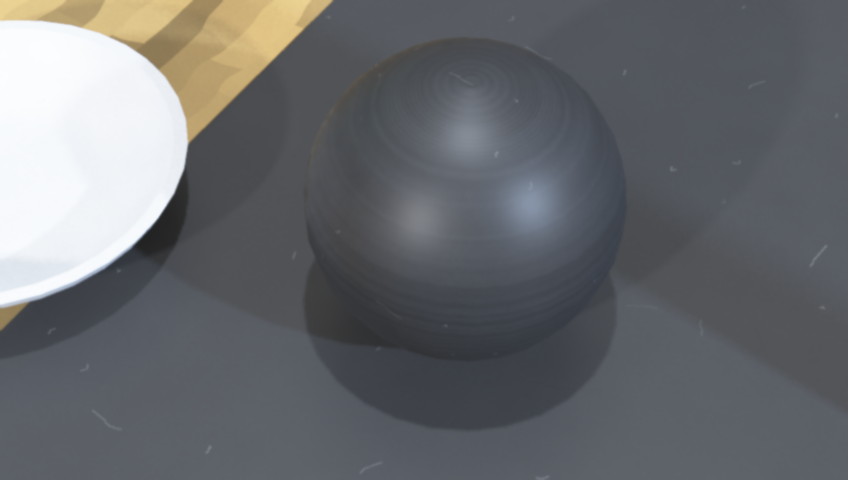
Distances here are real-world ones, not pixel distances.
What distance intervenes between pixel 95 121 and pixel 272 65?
4.9 centimetres

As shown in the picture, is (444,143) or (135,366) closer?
(444,143)

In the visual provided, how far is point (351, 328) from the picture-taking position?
0.324 meters

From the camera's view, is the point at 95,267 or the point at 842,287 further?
the point at 842,287

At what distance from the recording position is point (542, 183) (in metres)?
0.274

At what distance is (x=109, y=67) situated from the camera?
0.356 metres

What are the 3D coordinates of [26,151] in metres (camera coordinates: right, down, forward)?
(-0.095, -0.021, 0.351)

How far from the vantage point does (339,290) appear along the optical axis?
0.293 m

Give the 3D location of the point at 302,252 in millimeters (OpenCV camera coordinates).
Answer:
(-28, 3, 338)

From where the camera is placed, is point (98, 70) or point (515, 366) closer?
point (515, 366)

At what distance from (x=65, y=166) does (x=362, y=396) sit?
0.095 m

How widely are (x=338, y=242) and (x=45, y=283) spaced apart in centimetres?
6.7

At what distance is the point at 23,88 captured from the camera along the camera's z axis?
0.361 meters

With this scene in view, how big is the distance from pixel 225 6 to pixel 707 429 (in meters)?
0.174

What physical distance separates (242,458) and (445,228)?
0.228 feet

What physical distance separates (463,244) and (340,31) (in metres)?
0.131

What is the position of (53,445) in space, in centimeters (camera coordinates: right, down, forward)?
(-7.7, 4.3, 30.3)

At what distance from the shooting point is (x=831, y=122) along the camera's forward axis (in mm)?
369

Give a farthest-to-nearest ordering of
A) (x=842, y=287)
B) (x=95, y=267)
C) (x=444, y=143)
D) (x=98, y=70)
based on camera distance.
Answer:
1. (x=98, y=70)
2. (x=842, y=287)
3. (x=95, y=267)
4. (x=444, y=143)

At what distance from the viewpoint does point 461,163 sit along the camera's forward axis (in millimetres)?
272

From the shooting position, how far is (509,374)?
0.317 metres

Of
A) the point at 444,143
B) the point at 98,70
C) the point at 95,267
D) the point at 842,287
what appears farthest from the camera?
the point at 98,70

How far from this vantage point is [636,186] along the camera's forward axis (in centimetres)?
35.4
